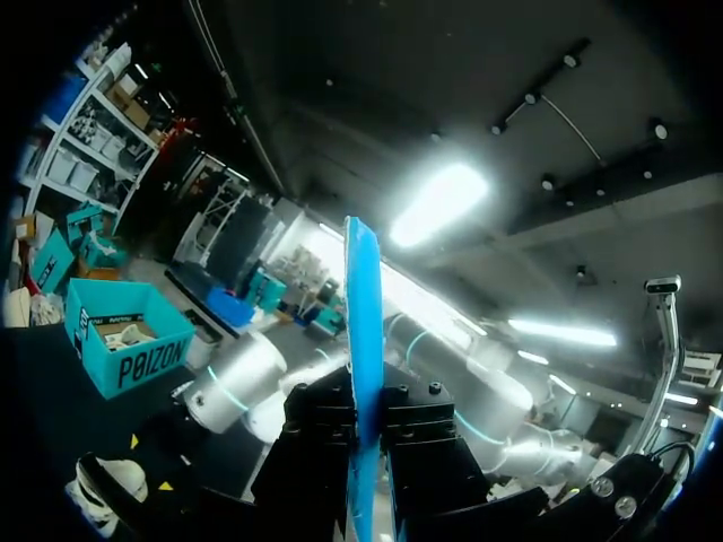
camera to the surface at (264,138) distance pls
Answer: That's 395.1 cm.
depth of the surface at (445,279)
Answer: The depth is 568.5 cm.
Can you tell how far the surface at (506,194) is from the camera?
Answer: Its depth is about 237.9 cm.
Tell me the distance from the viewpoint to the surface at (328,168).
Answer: About 422.6 cm.
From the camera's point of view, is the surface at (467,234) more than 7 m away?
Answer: no
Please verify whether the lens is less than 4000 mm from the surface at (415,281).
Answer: no
